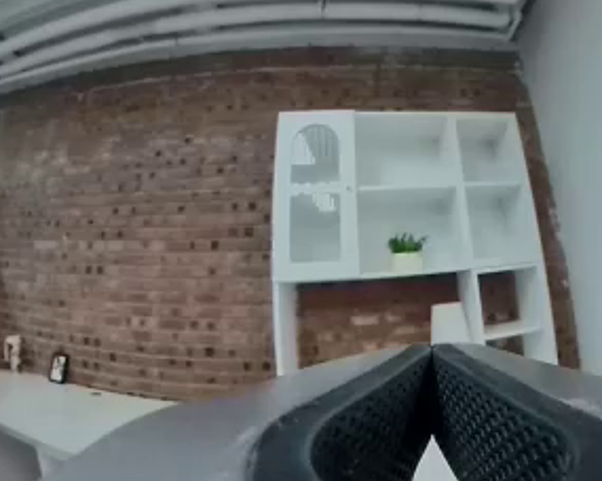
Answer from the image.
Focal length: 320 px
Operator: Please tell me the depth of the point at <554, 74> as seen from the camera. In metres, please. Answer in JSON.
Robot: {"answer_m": 1.10}
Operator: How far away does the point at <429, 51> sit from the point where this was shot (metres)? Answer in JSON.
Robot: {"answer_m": 1.51}
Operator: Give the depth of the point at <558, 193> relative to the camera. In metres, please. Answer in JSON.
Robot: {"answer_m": 1.22}
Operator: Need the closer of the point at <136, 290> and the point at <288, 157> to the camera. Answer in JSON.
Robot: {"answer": "point at <288, 157>"}
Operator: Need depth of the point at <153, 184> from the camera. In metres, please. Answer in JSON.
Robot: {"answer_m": 1.70}
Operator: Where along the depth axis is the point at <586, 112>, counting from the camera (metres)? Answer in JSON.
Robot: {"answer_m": 0.94}
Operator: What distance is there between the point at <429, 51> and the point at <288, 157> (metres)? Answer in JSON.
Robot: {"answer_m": 1.10}
